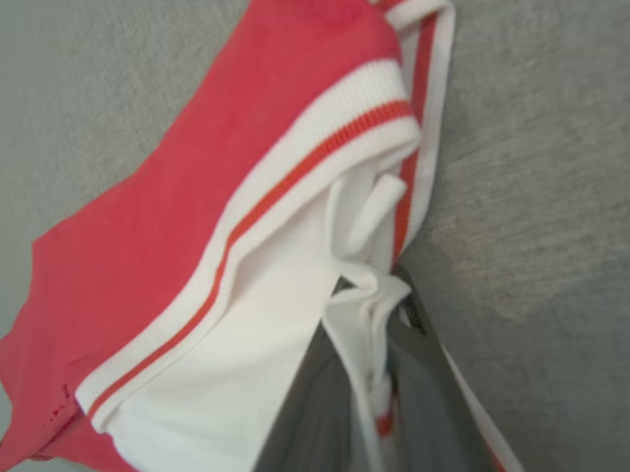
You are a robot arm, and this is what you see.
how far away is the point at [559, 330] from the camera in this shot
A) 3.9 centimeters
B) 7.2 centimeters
B) 7.2 centimeters
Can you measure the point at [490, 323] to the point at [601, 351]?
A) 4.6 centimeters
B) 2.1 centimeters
B) 2.1 centimeters
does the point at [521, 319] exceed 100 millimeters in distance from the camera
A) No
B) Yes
A) No
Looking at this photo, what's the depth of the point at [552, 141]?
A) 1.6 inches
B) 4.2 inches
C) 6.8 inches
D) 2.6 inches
D) 2.6 inches
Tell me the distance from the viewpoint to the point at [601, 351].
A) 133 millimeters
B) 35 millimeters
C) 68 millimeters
C) 68 millimeters
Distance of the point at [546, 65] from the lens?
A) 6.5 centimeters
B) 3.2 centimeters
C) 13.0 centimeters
A) 6.5 centimeters
